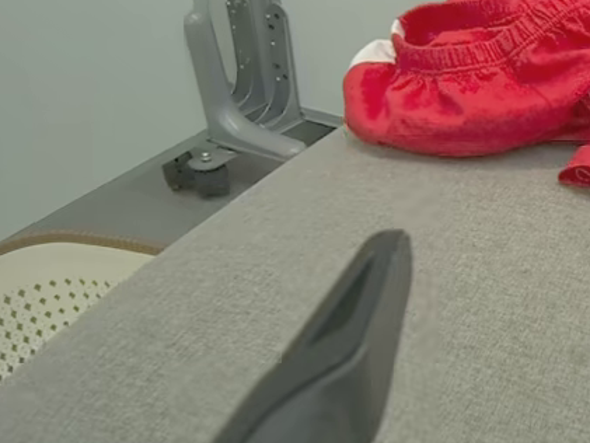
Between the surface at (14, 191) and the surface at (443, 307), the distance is 27.4 inches.
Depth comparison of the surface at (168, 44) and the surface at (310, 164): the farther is the surface at (168, 44).
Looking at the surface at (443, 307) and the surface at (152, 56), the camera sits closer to the surface at (443, 307).
